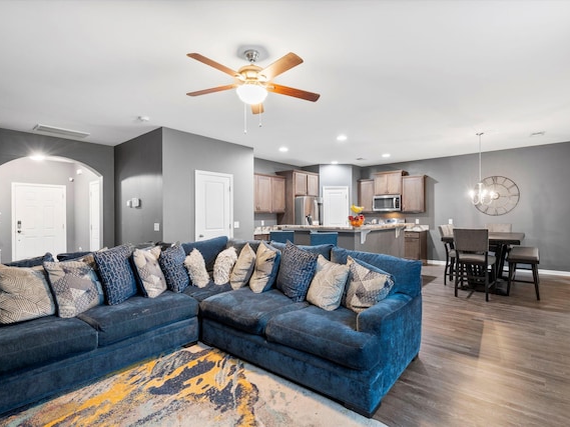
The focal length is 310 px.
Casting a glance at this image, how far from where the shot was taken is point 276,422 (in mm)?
1877

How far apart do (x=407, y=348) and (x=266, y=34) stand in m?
2.66

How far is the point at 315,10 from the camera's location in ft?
6.92

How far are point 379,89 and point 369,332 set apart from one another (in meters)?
2.62

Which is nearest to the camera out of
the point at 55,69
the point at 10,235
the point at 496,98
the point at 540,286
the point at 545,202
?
the point at 55,69

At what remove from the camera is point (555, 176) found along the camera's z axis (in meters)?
6.01

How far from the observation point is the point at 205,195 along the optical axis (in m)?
5.48

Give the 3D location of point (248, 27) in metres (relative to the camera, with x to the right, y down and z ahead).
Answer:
(-0.26, -1.39, 2.33)

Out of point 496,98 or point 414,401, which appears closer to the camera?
point 414,401

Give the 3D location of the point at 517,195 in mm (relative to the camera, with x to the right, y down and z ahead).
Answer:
(4985, -386, 6441)

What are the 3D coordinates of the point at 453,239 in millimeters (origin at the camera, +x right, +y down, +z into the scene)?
(2827, 437, 5088)

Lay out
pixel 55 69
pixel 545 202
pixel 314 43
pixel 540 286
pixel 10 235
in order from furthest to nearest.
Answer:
pixel 10 235 → pixel 545 202 → pixel 540 286 → pixel 55 69 → pixel 314 43

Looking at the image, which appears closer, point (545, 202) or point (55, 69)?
point (55, 69)

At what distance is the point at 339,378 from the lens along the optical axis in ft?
6.55

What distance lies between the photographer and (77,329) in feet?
7.64

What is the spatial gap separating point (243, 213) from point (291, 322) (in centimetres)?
401

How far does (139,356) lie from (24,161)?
23.8 feet

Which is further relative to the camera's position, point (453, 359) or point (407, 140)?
point (407, 140)

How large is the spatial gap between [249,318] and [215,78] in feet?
7.74

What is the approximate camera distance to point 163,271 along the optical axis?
10.6ft

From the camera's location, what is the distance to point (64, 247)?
8163 millimetres

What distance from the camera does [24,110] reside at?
420cm

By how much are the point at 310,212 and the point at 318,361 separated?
5.83 meters
